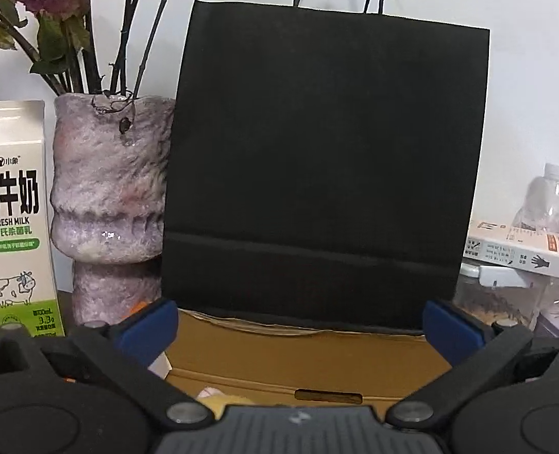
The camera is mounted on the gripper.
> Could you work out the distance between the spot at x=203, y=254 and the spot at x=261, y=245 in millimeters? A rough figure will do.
About 50 millimeters.
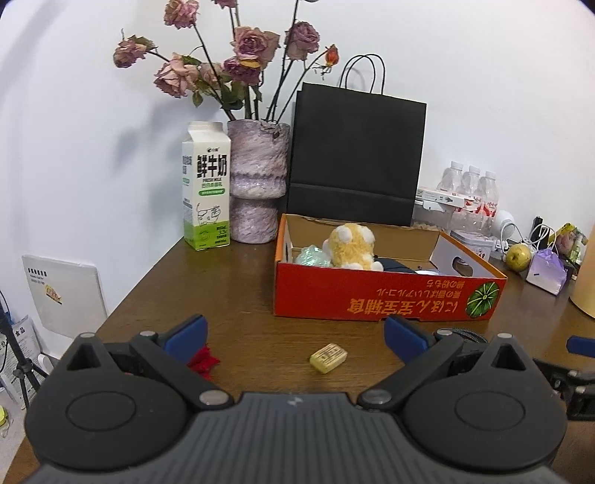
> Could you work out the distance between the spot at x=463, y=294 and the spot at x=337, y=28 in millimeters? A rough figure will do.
About 607 millimeters.
